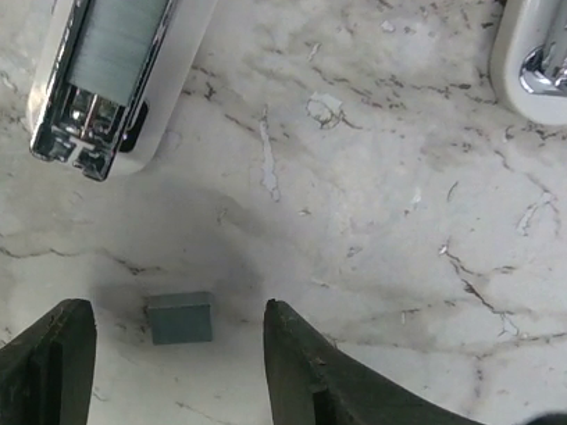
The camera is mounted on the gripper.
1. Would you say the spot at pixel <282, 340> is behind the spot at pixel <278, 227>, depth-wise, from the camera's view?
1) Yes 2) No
2
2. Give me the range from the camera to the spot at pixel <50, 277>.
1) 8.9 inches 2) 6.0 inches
2
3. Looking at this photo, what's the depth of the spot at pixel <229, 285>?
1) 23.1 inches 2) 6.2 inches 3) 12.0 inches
2
